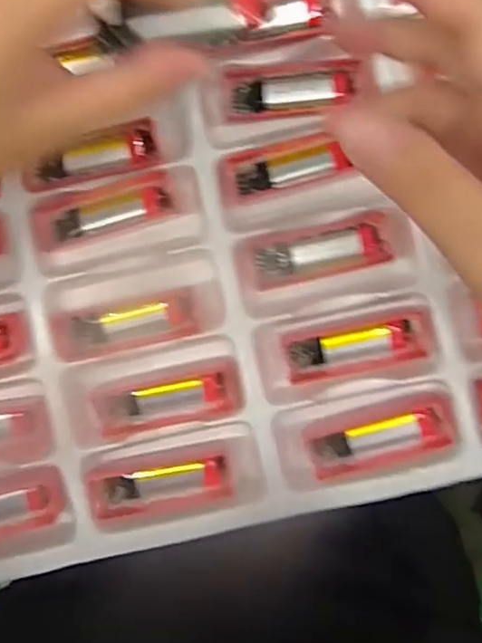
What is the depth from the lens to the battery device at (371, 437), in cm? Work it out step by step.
Opposite edges: (312, 462), (451, 420)
True size across the view ≈ 8.2 cm
Size in the image = sqrt((451 - 312)^2 + (462 - 420)^2) = 145 px
Focal length ≈ 600 px
Distance = focal length * true size / size in the image = 600 * 8.2 / 145 = 33.9 cm
